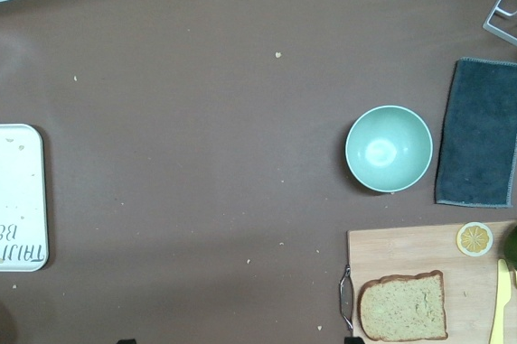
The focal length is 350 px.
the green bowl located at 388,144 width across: 5.2 in.
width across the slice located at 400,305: 5.6 in.
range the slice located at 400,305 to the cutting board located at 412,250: 3.8 in.
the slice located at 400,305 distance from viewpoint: 23.4 in.
